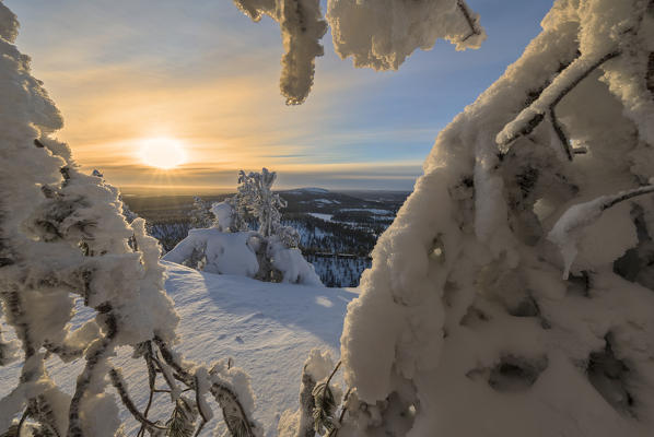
- What's the distance from my viewpoint to the thin branch at 551,106?
A. 24.0 inches B. 36.2 inches
- B
- So how far is the bare twig at 129,401 from the thin branch at 551,106?
A. 64.6 inches B. 114.2 inches
- A
- Could you tell me how far apart pixel 568,23 and pixel 411,359 really are?
A. 46.7 inches B. 93.7 inches C. 23.3 inches
- A
- What's the 3D distance pixel 482,297 to pixel 26,162?
A. 122.6 inches B. 60.9 inches
- B
- Is distance camera to the bare twig at 129,401 smaller than 90 inches?
A. Yes B. No
- A
- What's the depth of pixel 568,23 in this frame?
A. 61.4 inches B. 39.0 inches
- B
- depth from camera for pixel 26,162
A. 105.7 inches B. 38.9 inches C. 64.1 inches
- B
